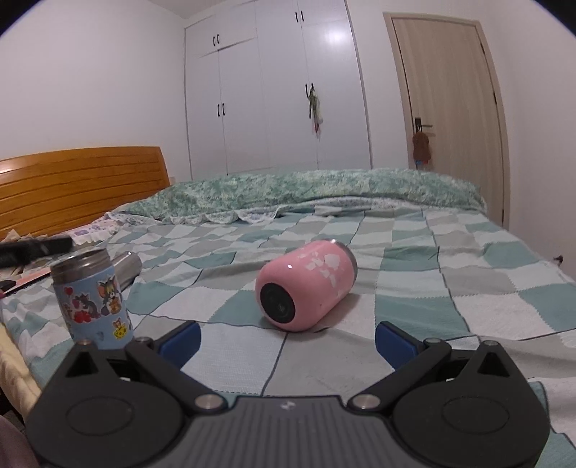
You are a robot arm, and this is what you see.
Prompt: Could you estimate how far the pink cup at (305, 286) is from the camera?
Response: Around 25.6 cm.

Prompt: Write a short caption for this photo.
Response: Cups rest on a checked bedspread in a bedroom with tall cupboards.

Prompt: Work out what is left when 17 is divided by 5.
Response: The remainder is 2, because 5 goes into 17 three times to make 15.

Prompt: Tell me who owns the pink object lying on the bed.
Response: I can't tell from the photo who owns it.

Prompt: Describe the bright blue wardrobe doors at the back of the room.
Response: The wardrobe doors are white, not blue.

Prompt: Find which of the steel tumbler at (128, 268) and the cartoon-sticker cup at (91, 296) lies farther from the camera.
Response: The steel tumbler.

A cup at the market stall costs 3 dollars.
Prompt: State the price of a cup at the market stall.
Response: 3 dollars

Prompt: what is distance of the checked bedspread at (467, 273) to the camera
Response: Around 33.9 cm.

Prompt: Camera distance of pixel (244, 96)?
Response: Around 209.1 cm.

